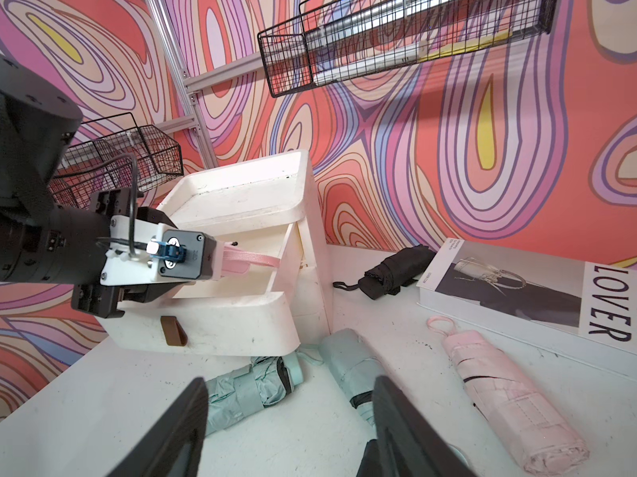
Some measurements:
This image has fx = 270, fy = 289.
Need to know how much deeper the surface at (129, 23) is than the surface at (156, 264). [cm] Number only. 44
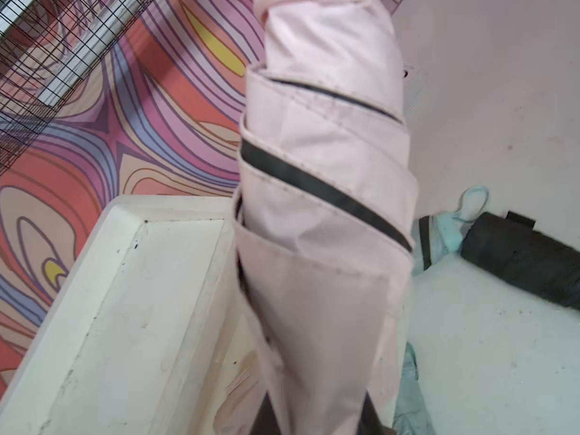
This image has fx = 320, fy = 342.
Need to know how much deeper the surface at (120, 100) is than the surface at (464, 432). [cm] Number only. 20
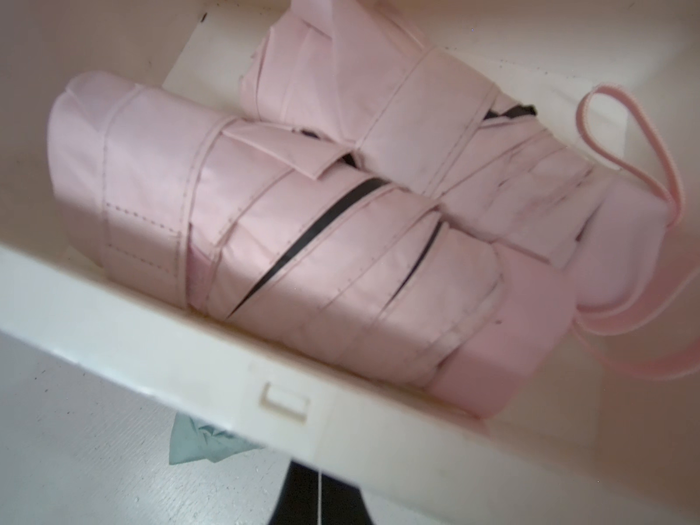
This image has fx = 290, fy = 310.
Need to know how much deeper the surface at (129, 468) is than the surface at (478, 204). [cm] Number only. 12
